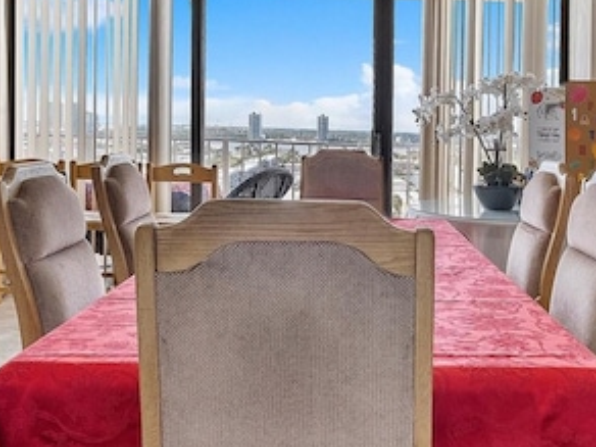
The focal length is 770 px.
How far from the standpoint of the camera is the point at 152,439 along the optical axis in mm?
1093

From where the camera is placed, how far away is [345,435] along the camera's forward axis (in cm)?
108

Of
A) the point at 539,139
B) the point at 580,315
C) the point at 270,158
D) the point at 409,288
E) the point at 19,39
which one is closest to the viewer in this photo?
the point at 409,288

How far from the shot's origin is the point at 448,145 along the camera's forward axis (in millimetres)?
5134

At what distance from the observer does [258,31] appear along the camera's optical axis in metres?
5.93

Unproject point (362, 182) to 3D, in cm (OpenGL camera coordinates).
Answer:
(29, 18, -342)

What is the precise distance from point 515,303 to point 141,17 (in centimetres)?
400

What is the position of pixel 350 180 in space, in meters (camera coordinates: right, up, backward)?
(0.23, 0.19, -3.42)

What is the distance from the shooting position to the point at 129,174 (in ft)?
8.19

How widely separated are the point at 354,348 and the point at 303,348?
0.07m

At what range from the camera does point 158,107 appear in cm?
511

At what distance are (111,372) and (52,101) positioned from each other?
4209 millimetres

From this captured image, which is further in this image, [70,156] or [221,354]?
[70,156]

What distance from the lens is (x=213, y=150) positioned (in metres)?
5.69

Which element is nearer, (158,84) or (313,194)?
(313,194)

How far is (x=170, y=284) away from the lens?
1.04 meters

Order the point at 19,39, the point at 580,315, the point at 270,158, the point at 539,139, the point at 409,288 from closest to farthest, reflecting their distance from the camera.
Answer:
1. the point at 409,288
2. the point at 580,315
3. the point at 539,139
4. the point at 19,39
5. the point at 270,158

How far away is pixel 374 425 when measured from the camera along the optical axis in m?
1.07

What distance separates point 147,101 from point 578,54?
2878mm

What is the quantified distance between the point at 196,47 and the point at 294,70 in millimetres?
995

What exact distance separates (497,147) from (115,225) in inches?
71.5

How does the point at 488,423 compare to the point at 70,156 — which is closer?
the point at 488,423

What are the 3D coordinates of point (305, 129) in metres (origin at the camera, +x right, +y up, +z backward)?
(0.06, 0.75, -6.10)
